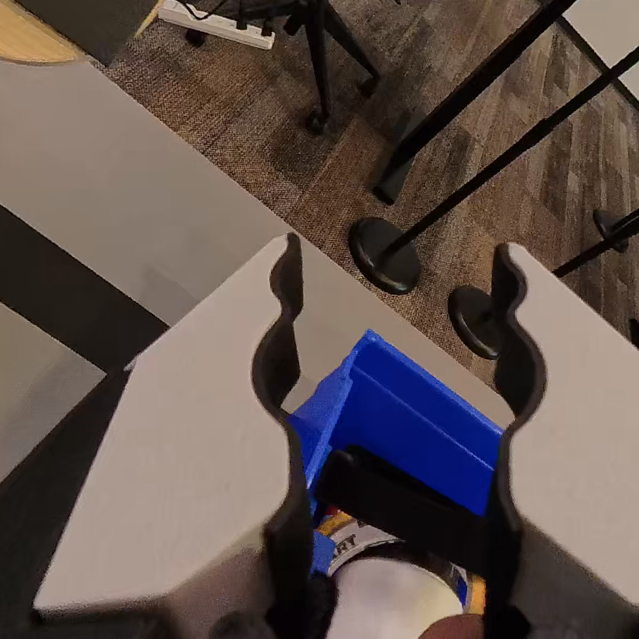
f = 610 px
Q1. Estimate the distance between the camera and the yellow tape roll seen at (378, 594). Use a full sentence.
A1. In camera coordinates, the yellow tape roll seen at (378, 594) has a depth of 11.8 in.

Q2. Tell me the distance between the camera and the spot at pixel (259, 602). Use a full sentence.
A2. Looking through the camera, the spot at pixel (259, 602) is about 2.9 in away.

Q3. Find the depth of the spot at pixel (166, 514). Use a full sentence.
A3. Relative to the camera, the spot at pixel (166, 514) sits at a depth of 2.9 in.

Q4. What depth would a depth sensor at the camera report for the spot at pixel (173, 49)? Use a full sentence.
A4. Along the camera's viewing axis, the spot at pixel (173, 49) is 64.4 in out.

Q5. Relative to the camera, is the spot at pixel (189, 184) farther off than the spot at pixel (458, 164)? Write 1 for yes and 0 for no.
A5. 0

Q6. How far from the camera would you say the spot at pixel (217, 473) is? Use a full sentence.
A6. From where the picture was taken, the spot at pixel (217, 473) is about 3.1 in away.

